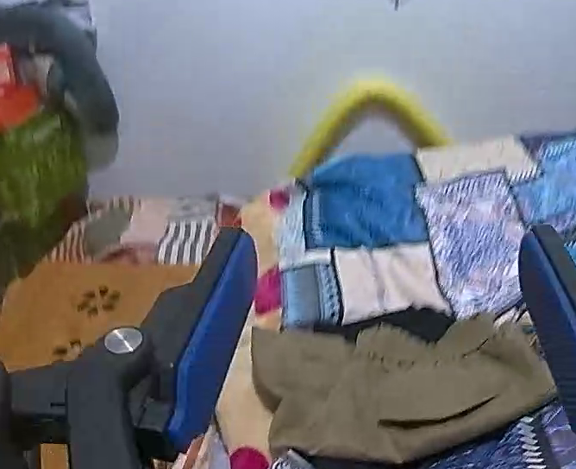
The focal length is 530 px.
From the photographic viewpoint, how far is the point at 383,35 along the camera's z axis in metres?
1.540

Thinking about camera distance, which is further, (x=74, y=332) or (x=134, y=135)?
(x=134, y=135)

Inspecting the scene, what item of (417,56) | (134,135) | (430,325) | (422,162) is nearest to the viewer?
(430,325)

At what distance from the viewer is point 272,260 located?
87.3cm

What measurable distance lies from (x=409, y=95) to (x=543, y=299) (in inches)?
64.34

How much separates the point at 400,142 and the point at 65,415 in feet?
5.623

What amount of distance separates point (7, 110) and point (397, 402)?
1.293m

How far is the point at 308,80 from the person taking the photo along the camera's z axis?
5.345ft

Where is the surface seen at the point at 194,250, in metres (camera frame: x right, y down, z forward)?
(-0.185, 0.037, 1.048)

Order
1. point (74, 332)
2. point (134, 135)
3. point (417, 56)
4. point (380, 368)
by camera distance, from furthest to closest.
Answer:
point (134, 135), point (417, 56), point (74, 332), point (380, 368)

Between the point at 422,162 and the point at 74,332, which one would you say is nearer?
the point at 74,332

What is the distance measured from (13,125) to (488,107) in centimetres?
149.1

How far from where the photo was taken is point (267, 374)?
23.96 inches

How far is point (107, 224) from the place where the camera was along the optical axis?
1137 millimetres

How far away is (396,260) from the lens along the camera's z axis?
83.6 cm

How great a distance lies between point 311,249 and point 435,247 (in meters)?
0.200

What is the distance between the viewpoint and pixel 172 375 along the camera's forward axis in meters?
0.087

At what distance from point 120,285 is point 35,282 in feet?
0.572

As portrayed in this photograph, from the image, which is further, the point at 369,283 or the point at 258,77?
the point at 258,77

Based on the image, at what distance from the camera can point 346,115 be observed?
1.657 meters

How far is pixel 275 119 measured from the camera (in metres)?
1.701

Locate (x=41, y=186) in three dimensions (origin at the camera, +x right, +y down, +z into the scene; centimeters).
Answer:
(-73.6, -10.2, 146.2)

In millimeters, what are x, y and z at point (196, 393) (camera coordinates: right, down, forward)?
(-17, 28, 90)
